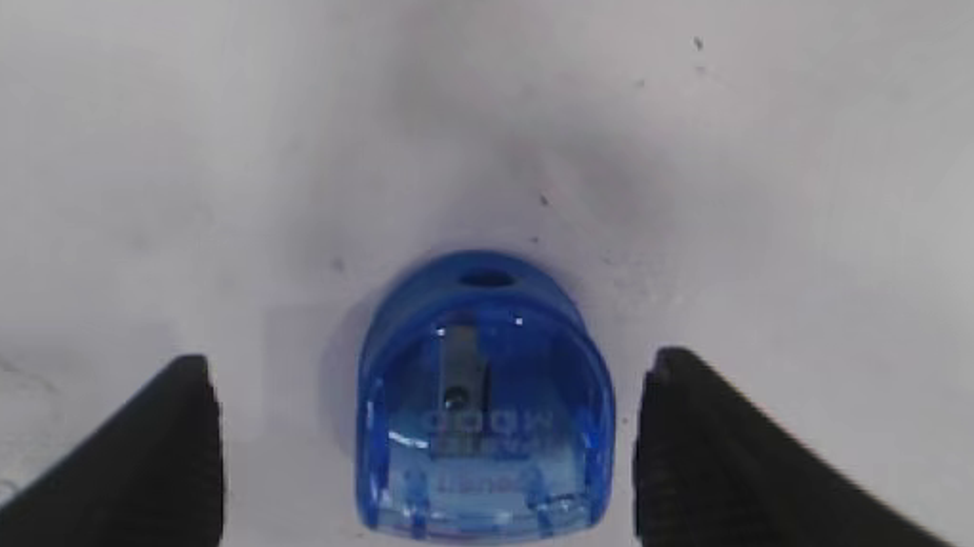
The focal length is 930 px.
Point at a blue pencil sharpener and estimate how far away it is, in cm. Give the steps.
Pixel: (483, 437)
Edge pixels: (486, 252), (486, 542)
Size in the image = 542 − 252 = 290 px
Physical size ≈ 4.1 cm
Depth = focal length × physical size / size in the image = 930 × 4.1 / 290 = 13.1 cm
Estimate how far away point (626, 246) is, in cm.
14.1
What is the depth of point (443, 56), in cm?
13.2
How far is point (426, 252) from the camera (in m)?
0.140
